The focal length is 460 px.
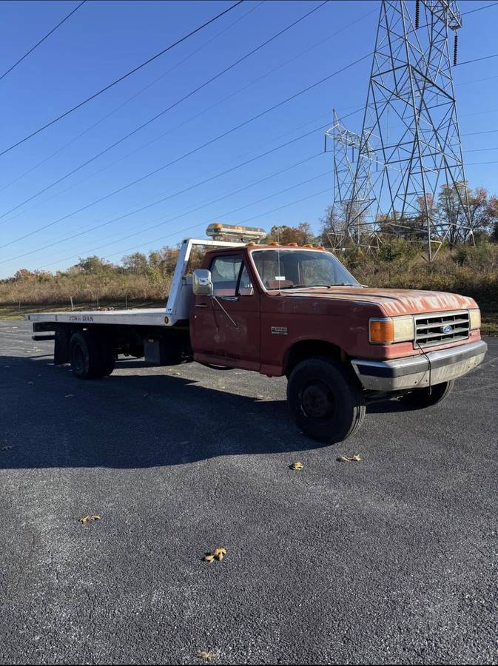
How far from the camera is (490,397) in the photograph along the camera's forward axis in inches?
245

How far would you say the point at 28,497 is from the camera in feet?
12.5

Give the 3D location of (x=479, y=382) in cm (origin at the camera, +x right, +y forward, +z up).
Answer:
(351, 708, -76)

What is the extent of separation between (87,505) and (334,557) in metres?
1.95

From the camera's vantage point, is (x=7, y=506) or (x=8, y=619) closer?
(x=8, y=619)

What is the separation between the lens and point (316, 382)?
4809 mm

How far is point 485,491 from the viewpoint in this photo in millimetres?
3627

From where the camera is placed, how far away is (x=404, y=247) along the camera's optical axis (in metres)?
23.0

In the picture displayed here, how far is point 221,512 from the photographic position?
3.45 m

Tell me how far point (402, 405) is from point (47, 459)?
4.26m

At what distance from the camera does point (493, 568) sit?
8.82 feet

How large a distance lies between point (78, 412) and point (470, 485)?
15.9 ft

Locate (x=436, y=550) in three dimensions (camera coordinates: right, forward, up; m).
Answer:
(1.17, 2.88, -1.35)

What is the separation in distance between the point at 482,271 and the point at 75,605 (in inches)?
739

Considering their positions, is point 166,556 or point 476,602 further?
point 166,556

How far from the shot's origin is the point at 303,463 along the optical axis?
4.32 meters

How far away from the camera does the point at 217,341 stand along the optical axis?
6.02 metres

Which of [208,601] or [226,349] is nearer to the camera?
[208,601]

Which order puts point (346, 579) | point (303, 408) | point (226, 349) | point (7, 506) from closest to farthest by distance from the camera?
1. point (346, 579)
2. point (7, 506)
3. point (303, 408)
4. point (226, 349)

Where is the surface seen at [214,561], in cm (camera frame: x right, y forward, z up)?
(-21, 285, -140)

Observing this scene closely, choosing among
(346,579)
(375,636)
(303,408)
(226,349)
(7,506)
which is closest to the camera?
(375,636)

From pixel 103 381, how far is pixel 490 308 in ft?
43.5

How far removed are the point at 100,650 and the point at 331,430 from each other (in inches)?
118
